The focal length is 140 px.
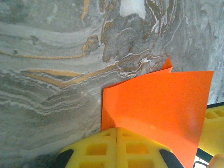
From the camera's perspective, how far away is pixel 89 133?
0.251ft

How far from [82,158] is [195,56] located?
17.6cm

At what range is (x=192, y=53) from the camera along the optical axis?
0.161m

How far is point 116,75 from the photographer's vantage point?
77 mm

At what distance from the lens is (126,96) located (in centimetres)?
8.7

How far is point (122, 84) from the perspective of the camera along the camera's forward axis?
83mm

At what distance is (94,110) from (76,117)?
0.035 ft

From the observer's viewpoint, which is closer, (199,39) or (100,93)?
(100,93)

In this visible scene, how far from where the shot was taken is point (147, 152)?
65 mm

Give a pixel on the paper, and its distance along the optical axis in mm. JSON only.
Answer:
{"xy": [158, 108], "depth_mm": 107}

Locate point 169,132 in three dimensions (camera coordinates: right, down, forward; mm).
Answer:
(49, 43, 120)

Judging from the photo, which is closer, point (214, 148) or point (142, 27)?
point (142, 27)

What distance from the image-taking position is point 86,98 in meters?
0.067

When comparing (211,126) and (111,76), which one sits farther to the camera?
(211,126)

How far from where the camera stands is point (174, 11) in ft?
0.331

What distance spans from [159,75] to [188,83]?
0.086 ft

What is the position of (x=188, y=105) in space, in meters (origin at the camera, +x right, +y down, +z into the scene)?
(0.063, 0.018, 0.115)

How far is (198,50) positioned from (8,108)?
0.656 ft
